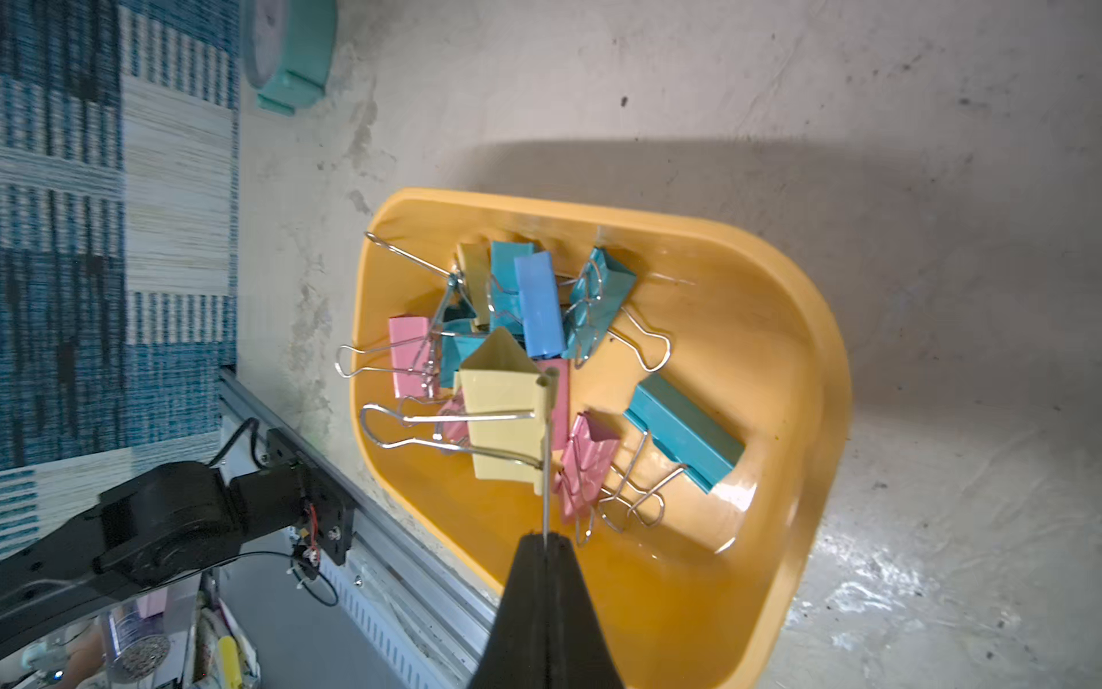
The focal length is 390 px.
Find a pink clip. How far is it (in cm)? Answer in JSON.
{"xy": [594, 443], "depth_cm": 20.0}
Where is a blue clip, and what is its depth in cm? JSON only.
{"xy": [537, 288], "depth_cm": 20.0}
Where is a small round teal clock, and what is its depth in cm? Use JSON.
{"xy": [288, 30], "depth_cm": 34.2}
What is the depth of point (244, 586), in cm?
59.3
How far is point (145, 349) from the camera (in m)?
0.552
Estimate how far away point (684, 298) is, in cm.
18.6
